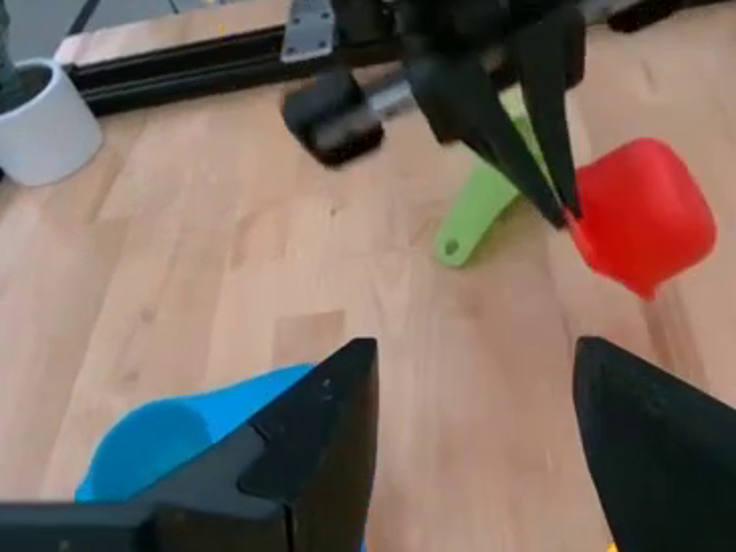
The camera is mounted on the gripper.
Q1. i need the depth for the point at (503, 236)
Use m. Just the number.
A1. 0.452

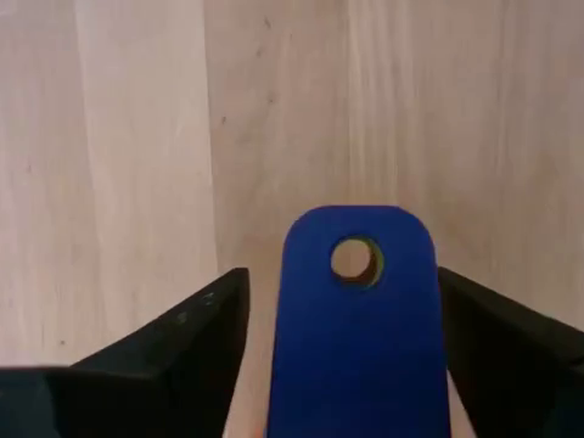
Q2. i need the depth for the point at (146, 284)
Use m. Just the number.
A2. 0.153

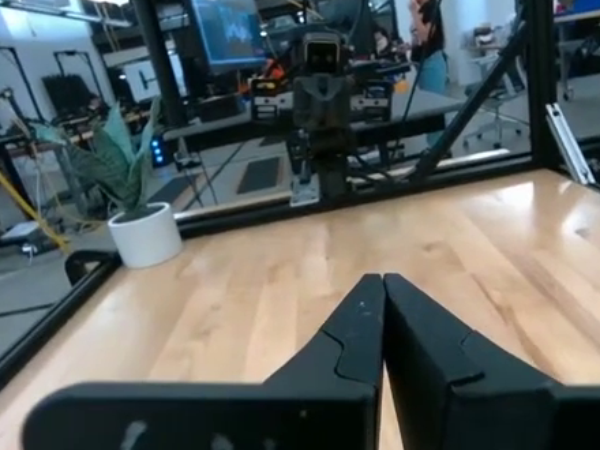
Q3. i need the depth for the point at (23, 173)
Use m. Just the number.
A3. 4.874

